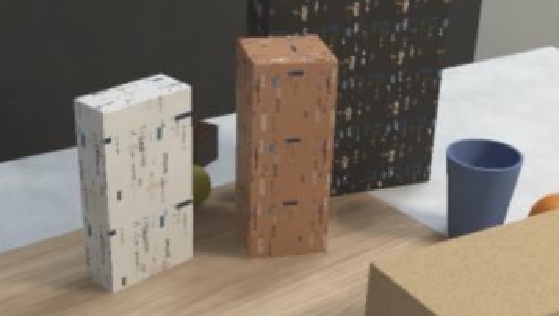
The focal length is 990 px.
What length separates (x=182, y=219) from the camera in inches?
35.48

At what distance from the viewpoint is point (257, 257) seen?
3.051ft

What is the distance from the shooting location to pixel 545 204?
938 mm

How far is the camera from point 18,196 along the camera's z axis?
1031 millimetres

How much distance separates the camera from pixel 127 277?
874 mm

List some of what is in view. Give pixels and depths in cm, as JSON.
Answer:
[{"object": "box", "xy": [367, 22], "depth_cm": 98.1}]

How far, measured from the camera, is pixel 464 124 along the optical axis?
1245 mm
